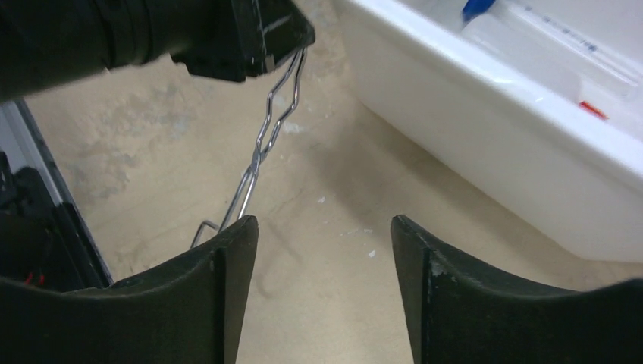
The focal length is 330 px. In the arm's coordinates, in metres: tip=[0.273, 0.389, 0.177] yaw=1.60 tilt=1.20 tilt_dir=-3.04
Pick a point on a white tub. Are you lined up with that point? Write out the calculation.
White tub: pixel (485, 108)
Spot straight below the gripper: (359, 254)
Offset right in the picture ~ 0.081 m
Offset up in the picture ~ 0.059 m
Picture right, in the arm's axes = (cos(yaw), sin(yaw)) = (cos(1.60), sin(1.60)) = (-0.029, 1.000)
Picture up, in the arm's axes = (-sin(yaw), cos(yaw)) = (-1.000, -0.029)
Move = offset right * picture right + offset up * picture up = 0.081 * (-0.029, 1.000) + 0.059 * (-1.000, -0.029) = (-0.061, 0.079) m
New position = tip + move = (0.273, 0.389) + (-0.061, 0.079) = (0.212, 0.468) m
Distance to move = sqrt((-0.061)**2 + 0.079**2) = 0.100 m
Lined up (within 0.02 m)? 0.100 >= 0.02, so no
